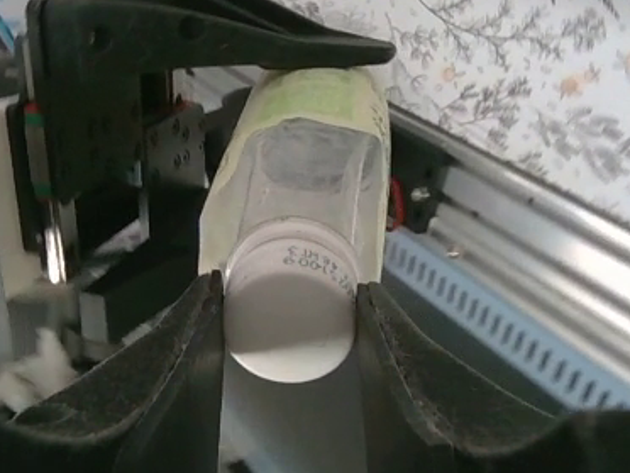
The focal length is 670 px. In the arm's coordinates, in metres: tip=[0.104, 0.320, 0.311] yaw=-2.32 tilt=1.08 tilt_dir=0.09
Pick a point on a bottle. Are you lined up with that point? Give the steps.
Bottle: pixel (292, 221)
Spot straight below the gripper: (293, 291)
Gap right in the picture ≈ -0.007 m
Gap up in the picture ≈ 0.014 m
Picture right, in the arm's axes = (cos(yaw), sin(yaw)) = (cos(-2.32), sin(-2.32)) = (-0.681, -0.732)
Picture up, in the arm's axes = (-sin(yaw), cos(yaw)) = (0.732, -0.681)
Move = gap right * picture right + gap up * picture up = -0.007 * (-0.681, -0.732) + 0.014 * (0.732, -0.681) = (0.015, -0.004) m
Goal = tip + move = (0.104, 0.320) + (0.015, -0.004) = (0.119, 0.316) m
Distance to move = sqrt(0.015^2 + (-0.004)^2) = 0.016 m
Lined up (within 0.02 m)? 0.016 < 0.02, so yes
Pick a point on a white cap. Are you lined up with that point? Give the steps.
White cap: pixel (292, 272)
Spot straight below the gripper: (293, 291)
Gap right in the picture ≈ 0.006 m
Gap up in the picture ≈ 0.007 m
Picture right, in the arm's axes = (cos(yaw), sin(yaw)) = (cos(-2.32), sin(-2.32)) = (-0.681, -0.732)
Picture up, in the arm's axes = (-sin(yaw), cos(yaw)) = (0.732, -0.681)
Move = gap right * picture right + gap up * picture up = 0.006 * (-0.681, -0.732) + 0.007 * (0.732, -0.681) = (0.001, -0.009) m
Goal = tip + move = (0.104, 0.320) + (0.001, -0.009) = (0.105, 0.311) m
Distance to move = sqrt(0.001^2 + (-0.009)^2) = 0.009 m
Lined up (within 0.02 m)? 0.009 < 0.02, so yes
